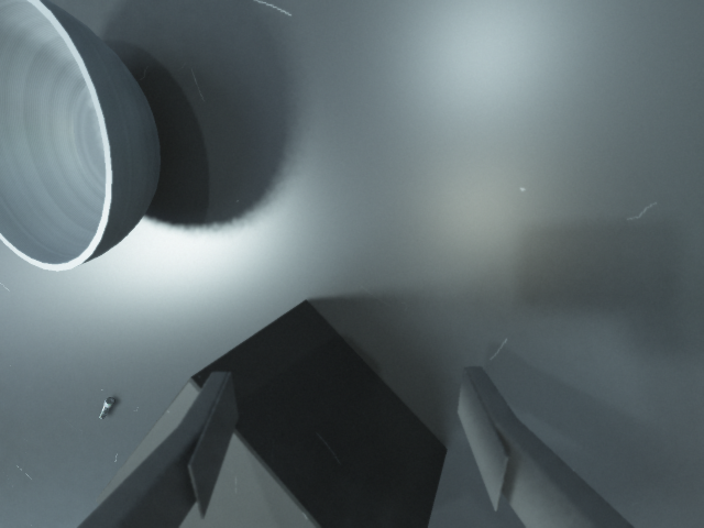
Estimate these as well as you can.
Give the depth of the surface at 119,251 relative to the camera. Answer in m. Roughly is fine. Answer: 0.22 m.
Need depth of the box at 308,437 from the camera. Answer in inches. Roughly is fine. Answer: 5 in.
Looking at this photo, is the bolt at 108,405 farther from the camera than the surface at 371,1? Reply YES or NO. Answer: YES.
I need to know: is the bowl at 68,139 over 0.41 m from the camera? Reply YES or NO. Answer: NO.
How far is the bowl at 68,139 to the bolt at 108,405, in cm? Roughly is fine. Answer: 18 cm.
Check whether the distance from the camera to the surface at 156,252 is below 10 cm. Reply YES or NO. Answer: NO.
